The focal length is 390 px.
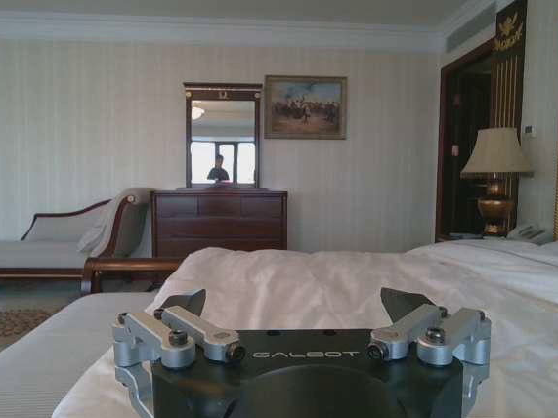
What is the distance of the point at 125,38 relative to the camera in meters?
3.594

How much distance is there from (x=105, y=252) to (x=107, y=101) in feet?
5.057

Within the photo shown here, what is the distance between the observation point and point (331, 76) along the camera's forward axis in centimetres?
378.9

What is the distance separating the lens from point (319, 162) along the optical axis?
3.839 meters

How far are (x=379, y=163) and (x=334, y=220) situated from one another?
0.728 metres

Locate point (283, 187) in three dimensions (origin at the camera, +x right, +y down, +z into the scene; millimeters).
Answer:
(48, -217, 3823)

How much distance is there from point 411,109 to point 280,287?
3.278 meters

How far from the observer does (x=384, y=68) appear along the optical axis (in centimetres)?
383.3

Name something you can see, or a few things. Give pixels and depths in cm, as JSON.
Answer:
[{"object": "white duvet", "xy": [350, 271], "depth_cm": 138.3}]

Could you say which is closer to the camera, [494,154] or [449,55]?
[494,154]

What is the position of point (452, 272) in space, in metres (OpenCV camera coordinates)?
(0.601, 0.222, 1.335)

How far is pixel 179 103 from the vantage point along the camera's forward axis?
368.5cm

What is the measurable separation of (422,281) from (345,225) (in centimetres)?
260.7

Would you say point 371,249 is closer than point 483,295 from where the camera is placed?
No

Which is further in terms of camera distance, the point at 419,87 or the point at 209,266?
the point at 419,87

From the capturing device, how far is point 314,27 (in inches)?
146.54

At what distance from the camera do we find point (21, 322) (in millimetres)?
2517

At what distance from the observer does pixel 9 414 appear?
82.3 cm
